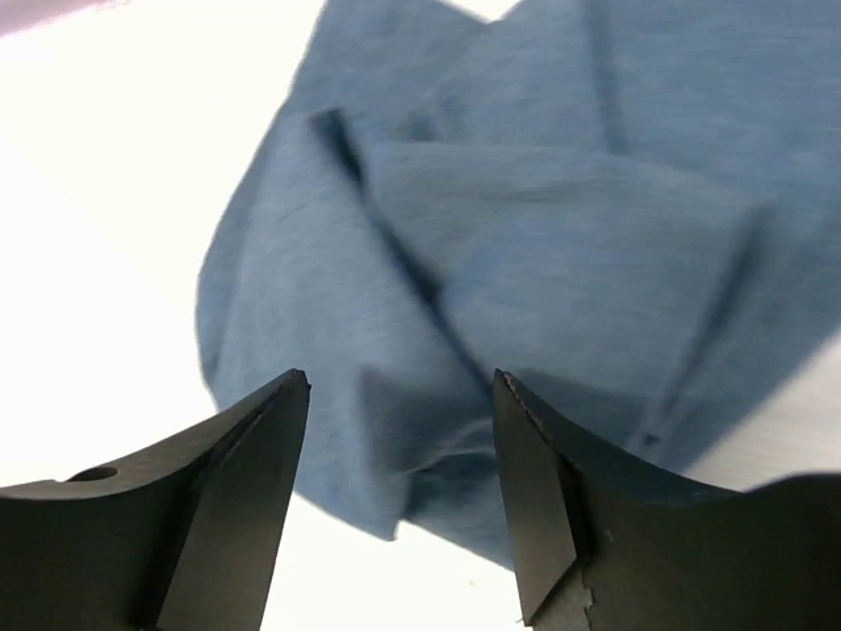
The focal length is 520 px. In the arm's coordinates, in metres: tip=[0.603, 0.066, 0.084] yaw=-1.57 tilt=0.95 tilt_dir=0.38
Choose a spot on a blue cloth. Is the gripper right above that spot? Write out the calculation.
Blue cloth: at (398, 272)
Going straight down, the gripper lands at: (414, 376)
Gap right in the image ≈ -0.010 m
Gap up in the image ≈ 0.032 m
Image right, in the arm's axes = (cos(yaw), sin(yaw)) = (cos(-1.57), sin(-1.57)) = (0.001, -1.000)
Image up, in the arm's axes = (-sin(yaw), cos(yaw)) = (1.000, 0.001)
Move = gap right × image right + gap up × image up = -0.010 × (0.001, -1.000) + 0.032 × (1.000, 0.001) = (0.032, 0.010) m
Goal = tip + move = (0.603, 0.066) + (0.032, 0.010) = (0.635, 0.076) m
Length of the move = √(0.032² + 0.010²) = 0.034 m
Lined up (within 0.02 m)? 0.034 ≥ 0.02, so no
